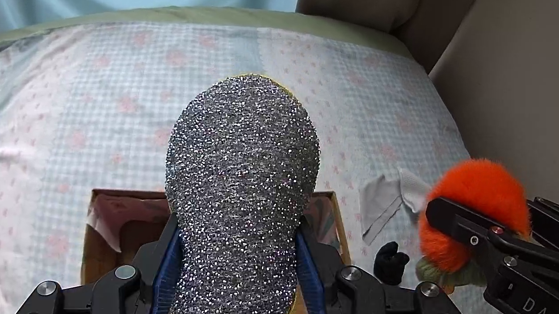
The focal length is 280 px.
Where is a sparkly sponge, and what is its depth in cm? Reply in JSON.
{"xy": [244, 200], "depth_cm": 9.6}
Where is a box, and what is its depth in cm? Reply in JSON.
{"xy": [101, 258], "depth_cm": 29.2}
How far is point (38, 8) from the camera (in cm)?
74.5
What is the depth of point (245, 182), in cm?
9.7
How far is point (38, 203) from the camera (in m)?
0.366
